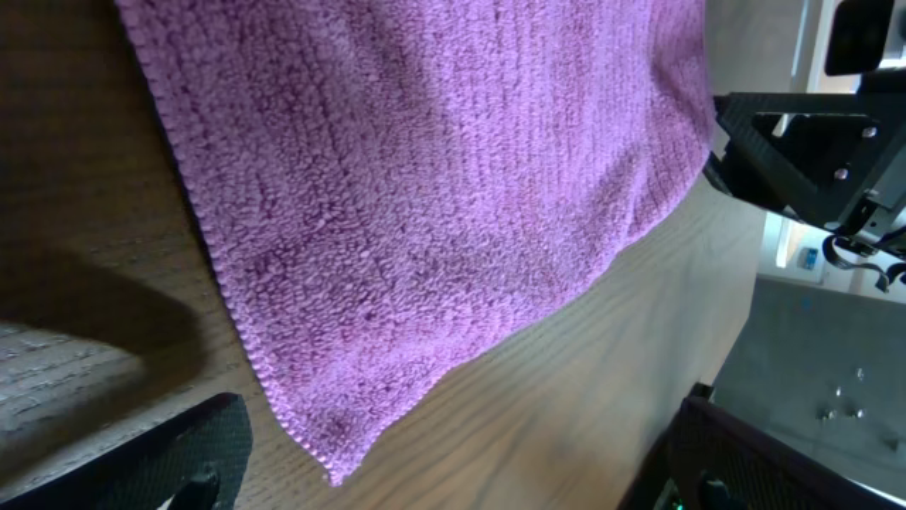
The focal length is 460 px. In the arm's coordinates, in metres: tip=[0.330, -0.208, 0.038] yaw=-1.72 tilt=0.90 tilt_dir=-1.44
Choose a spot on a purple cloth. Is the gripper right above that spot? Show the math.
Purple cloth: pixel (435, 148)
Where the gripper would land: (332, 359)
Gap right in the image ~ 0.043 m
Gap up in the image ~ 0.054 m
Image right, in the arm's axes = (cos(yaw), sin(yaw)) = (cos(-1.72), sin(-1.72)) = (-0.149, -0.989)
Image up, in the arm's axes = (-sin(yaw), cos(yaw)) = (0.989, -0.149)
Move = gap right * image right + gap up * image up = 0.043 * (-0.149, -0.989) + 0.054 * (0.989, -0.149) = (0.047, -0.051) m
Goal = tip + move = (0.330, -0.208) + (0.047, -0.051) = (0.377, -0.259) m
Distance to move = sqrt(0.047**2 + (-0.051)**2) = 0.069 m
Lined up (within 0.02 m)? 0.069 >= 0.02, so no
